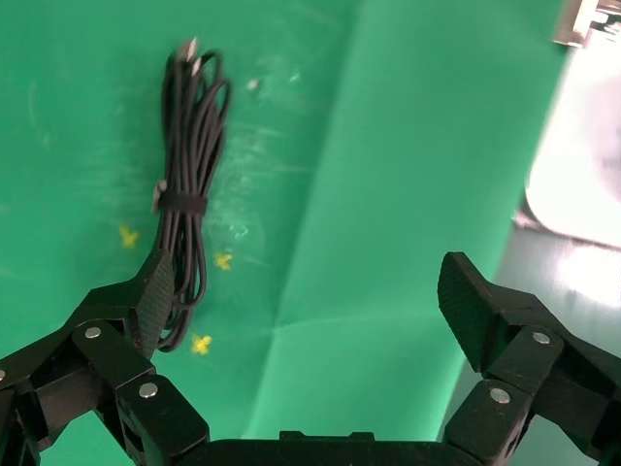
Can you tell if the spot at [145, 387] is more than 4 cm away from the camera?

yep

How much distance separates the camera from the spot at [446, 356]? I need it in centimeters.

about 31.6 cm

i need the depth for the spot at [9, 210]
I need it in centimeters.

about 21.6 cm

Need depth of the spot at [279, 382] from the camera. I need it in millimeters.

about 300 mm

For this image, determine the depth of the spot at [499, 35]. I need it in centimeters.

about 25.8 cm

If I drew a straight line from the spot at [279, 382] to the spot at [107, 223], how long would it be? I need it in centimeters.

about 16.3 cm

